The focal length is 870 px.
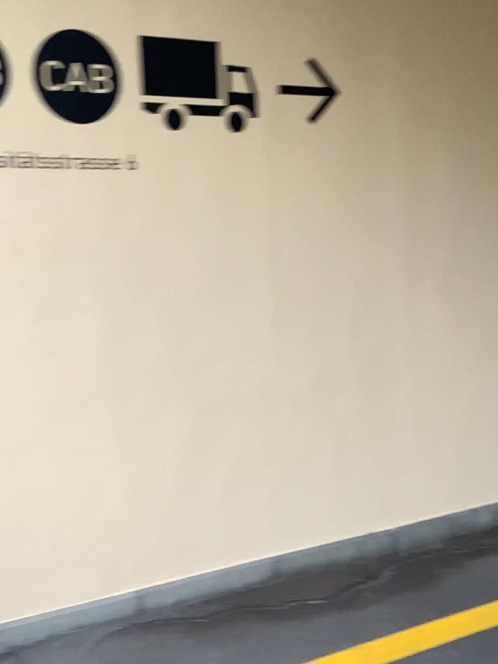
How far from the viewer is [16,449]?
10.4ft

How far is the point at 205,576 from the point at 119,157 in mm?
1707

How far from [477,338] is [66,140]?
2128 mm

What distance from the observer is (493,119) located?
13.4 ft

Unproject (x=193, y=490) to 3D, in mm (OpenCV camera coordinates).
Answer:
(-223, 637, 3510)

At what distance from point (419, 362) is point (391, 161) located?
0.92 meters

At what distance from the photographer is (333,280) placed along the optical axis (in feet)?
12.3

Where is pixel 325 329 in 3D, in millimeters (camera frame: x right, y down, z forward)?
(326, -9, 3739)

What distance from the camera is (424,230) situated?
394 cm

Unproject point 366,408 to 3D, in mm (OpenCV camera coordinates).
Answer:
(520, 337, 3874)

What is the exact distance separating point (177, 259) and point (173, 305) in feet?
0.58

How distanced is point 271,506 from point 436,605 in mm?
767

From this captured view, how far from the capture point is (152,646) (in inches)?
124

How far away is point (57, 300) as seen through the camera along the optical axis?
3.19 meters

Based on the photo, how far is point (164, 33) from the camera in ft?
10.8

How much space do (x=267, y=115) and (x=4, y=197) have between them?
1.11 meters

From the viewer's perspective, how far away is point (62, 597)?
129 inches

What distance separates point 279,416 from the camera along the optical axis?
3667 millimetres
